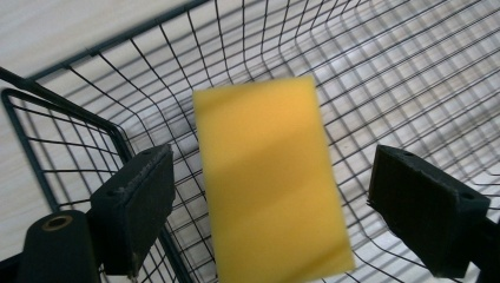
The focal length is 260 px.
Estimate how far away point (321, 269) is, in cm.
12.5
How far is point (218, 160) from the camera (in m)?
0.132
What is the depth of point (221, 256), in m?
0.125
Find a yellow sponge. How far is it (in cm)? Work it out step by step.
Location: (280, 238)
Opposite edges: (206, 193), (332, 173)
Span in the image = sqrt((332 - 206)^2 + (193 - 173)^2) = 128 px
True span ≈ 6.6 cm
Distance = focal length * true span / span in the image = 260 * 6.6 / 128 = 13.4 cm
